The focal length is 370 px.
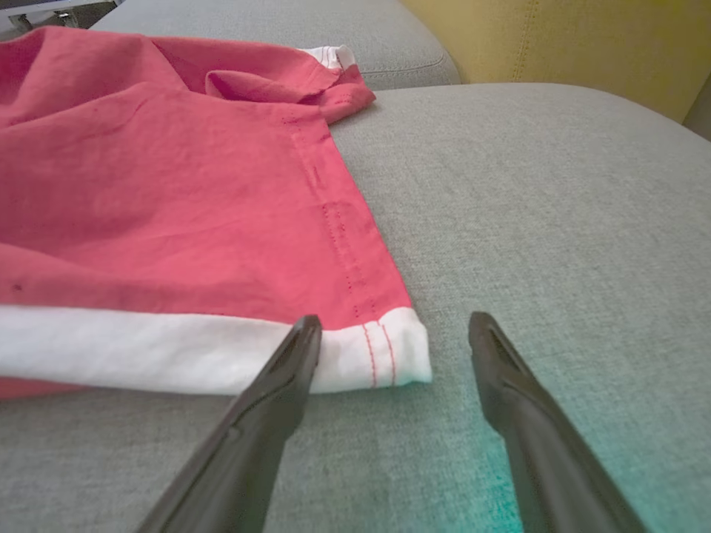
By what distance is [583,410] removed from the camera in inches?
3.85

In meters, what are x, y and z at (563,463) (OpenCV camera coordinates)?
(0.036, 0.035, 0.058)

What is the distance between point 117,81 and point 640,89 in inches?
21.63

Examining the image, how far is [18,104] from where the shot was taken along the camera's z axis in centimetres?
17.3

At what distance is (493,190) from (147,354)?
15.7 cm

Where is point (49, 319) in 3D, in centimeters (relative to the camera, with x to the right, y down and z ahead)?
(-8.3, 1.5, 10.4)

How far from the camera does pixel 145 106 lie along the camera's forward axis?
0.173m

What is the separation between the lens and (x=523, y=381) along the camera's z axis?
0.077 meters

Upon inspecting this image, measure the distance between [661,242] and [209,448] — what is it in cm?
18.5

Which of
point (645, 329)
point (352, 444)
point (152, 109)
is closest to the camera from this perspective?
point (352, 444)

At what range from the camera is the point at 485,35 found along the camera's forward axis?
1.475 feet

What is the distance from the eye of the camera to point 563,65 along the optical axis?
1.360 feet

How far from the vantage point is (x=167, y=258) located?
0.136m

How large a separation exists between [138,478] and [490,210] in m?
0.159

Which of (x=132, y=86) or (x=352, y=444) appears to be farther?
(x=132, y=86)

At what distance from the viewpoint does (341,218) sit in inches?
5.79

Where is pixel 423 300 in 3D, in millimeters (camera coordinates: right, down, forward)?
(24, 12, 129)

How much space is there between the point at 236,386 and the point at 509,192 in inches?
5.80

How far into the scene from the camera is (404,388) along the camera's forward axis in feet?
0.347

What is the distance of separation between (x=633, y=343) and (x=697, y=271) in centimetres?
5.7

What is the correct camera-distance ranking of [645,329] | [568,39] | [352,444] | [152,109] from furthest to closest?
[568,39]
[152,109]
[645,329]
[352,444]

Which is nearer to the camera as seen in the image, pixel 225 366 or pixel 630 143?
pixel 225 366

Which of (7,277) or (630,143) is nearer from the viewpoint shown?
(7,277)
